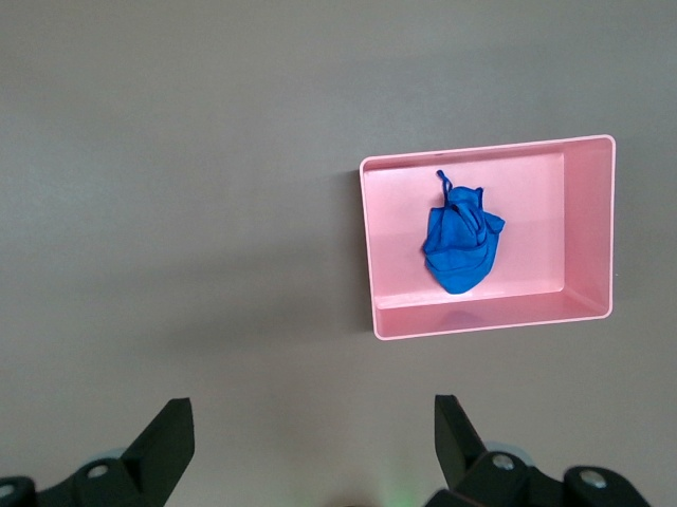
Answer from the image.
Input: For this image, determine the depth of the bin located at column 486, row 315.
Output: 0.592 m
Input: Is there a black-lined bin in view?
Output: No
